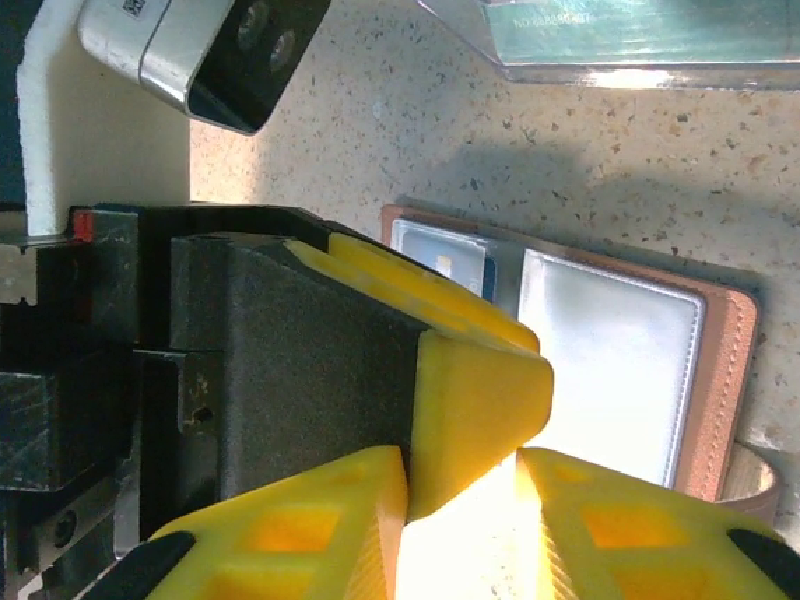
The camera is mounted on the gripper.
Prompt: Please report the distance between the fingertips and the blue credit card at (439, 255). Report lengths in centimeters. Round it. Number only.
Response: 12

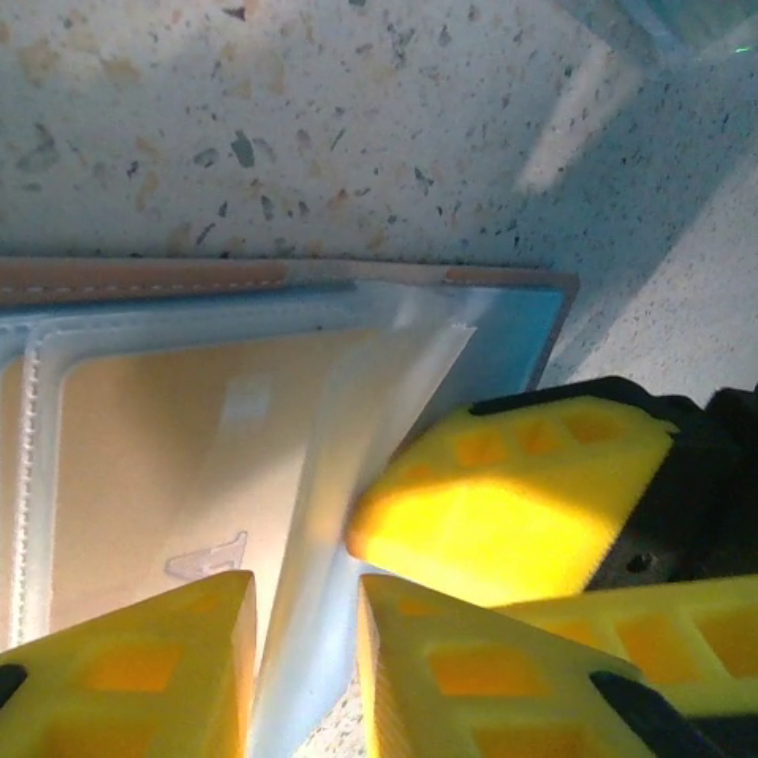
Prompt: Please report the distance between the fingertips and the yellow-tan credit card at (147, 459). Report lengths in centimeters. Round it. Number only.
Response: 3

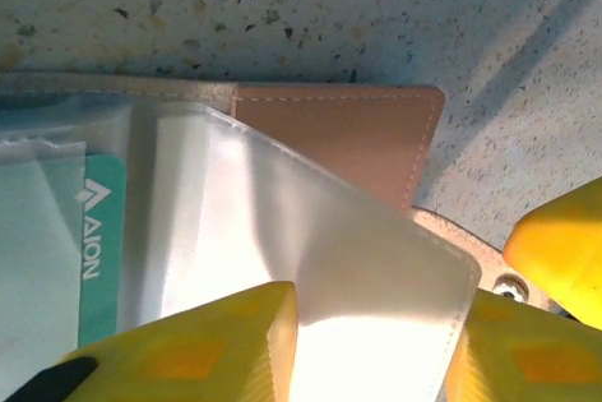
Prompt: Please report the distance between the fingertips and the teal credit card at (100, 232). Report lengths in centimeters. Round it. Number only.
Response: 5

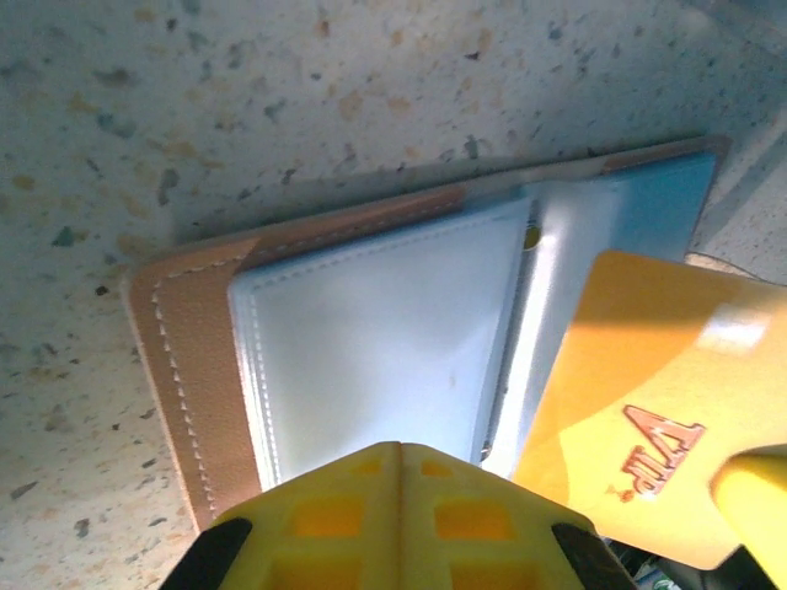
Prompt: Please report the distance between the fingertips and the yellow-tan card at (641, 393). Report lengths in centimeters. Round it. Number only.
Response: 5

